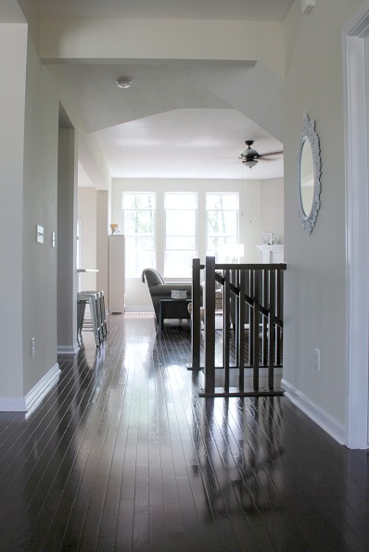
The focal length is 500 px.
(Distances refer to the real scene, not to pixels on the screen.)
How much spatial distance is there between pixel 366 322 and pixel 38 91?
2.75m

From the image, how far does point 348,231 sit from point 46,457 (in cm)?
190

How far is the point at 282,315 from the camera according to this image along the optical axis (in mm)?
4174

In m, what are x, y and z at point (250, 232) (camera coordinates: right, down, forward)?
(1.54, -1.01, 11.73)

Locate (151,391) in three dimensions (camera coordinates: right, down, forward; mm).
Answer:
(-252, 880, 3883)

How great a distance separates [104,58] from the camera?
12.2ft

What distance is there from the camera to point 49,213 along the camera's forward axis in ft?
13.5

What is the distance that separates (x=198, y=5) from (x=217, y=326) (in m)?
5.48

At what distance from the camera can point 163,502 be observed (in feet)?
6.70

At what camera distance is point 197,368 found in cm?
469

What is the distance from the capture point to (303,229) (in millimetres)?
3388

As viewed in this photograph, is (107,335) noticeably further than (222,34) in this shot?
Yes

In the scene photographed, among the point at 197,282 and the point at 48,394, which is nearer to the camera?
the point at 48,394

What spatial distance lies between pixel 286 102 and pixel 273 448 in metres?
2.51

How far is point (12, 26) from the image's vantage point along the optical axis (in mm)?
3254

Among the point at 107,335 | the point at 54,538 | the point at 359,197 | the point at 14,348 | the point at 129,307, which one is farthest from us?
the point at 129,307

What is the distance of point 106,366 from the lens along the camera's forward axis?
4851 mm

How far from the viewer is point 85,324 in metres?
8.52

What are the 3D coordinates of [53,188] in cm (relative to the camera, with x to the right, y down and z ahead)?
(-111, -74, 423)

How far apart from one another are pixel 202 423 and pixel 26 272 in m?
1.51

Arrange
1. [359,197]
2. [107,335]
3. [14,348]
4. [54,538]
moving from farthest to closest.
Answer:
1. [107,335]
2. [14,348]
3. [359,197]
4. [54,538]

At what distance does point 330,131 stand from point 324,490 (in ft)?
6.21

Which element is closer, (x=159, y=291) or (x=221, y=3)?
(x=221, y=3)
